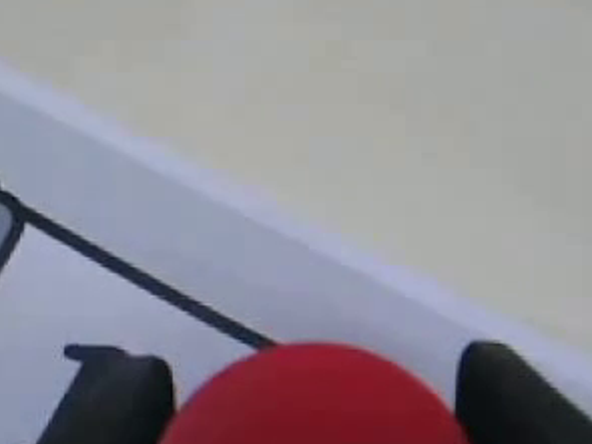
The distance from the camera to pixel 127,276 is 6.4 in.
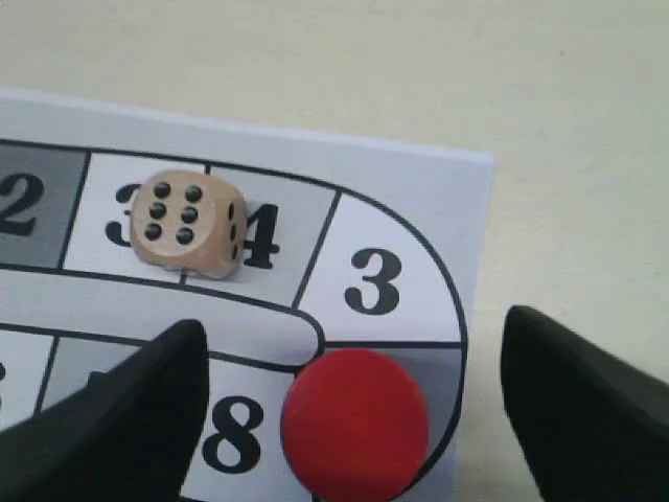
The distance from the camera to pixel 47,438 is 2.7 in.
